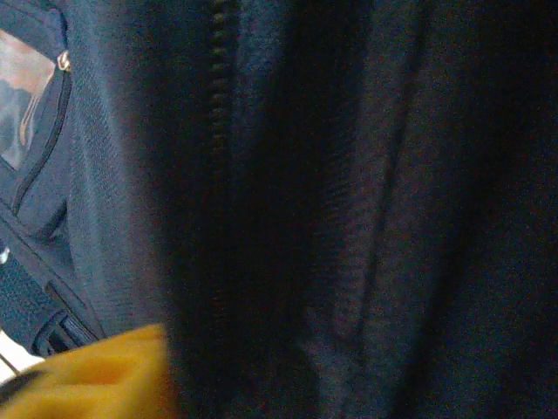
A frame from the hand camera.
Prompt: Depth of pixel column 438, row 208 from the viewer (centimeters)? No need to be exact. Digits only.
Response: 7

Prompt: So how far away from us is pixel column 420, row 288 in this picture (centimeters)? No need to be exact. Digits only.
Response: 8

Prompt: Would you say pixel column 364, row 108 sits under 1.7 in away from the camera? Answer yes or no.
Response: No

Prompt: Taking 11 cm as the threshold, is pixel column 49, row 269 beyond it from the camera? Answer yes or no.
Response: Yes

